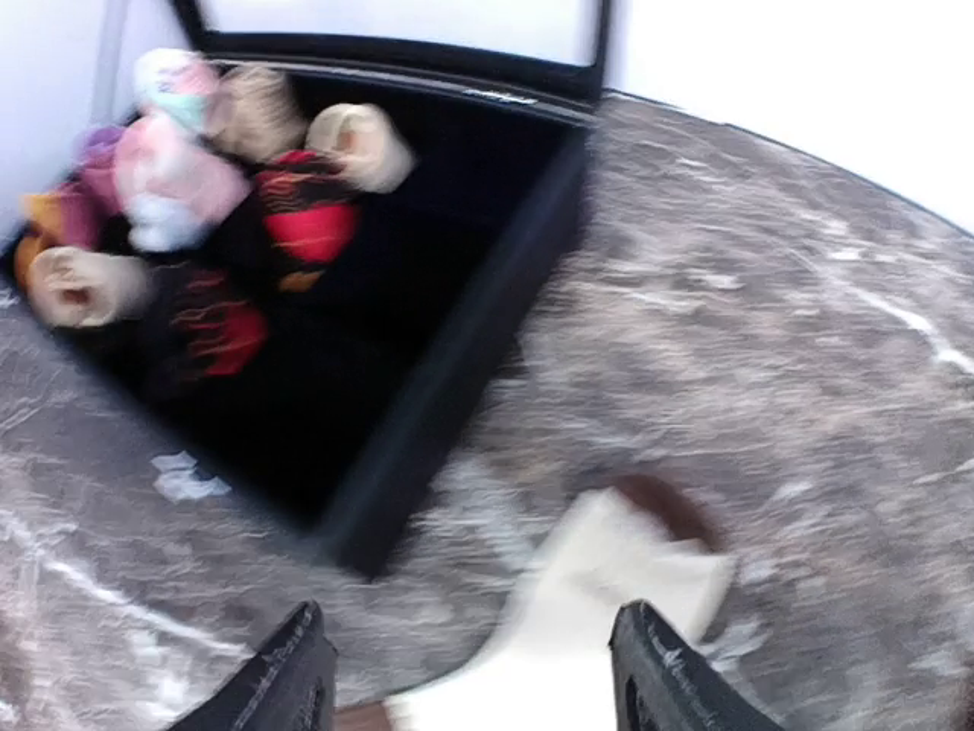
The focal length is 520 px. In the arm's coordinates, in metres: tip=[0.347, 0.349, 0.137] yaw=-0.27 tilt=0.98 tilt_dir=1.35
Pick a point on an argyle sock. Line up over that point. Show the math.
Argyle sock: pixel (265, 125)
Going straight down, the gripper lands at: (496, 638)
Gap right in the picture: about -0.141 m
Gap up in the picture: about 0.283 m
Picture right, in the arm's axes = (cos(yaw), sin(yaw)) = (cos(-0.27), sin(-0.27)) = (0.964, -0.267)
Picture up, in the arm's axes = (-sin(yaw), cos(yaw)) = (0.267, 0.964)
Move = gap right * picture right + gap up * picture up = -0.141 * (0.964, -0.267) + 0.283 * (0.267, 0.964) = (-0.060, 0.310) m
Target = tip + move = (0.347, 0.349) + (-0.060, 0.310) = (0.287, 0.659) m
Length of the move = sqrt((-0.060)^2 + 0.310^2) = 0.316 m
Lined up already (within 0.02 m)? 0.316 >= 0.02, so no
